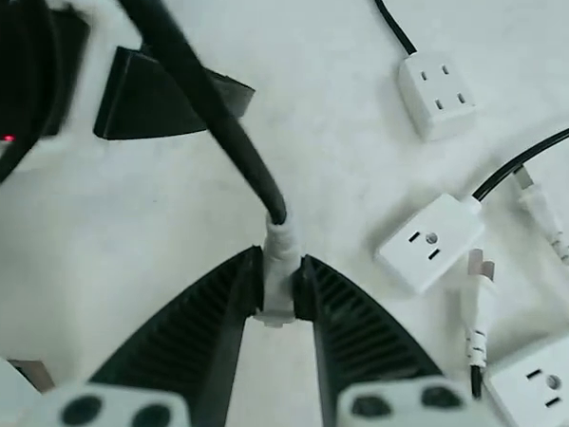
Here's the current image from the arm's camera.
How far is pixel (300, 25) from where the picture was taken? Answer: 28.4 cm
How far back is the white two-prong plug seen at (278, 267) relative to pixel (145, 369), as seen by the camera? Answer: 4.4 cm
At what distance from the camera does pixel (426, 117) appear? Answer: 22.6 cm
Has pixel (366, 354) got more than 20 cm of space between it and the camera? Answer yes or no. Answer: no
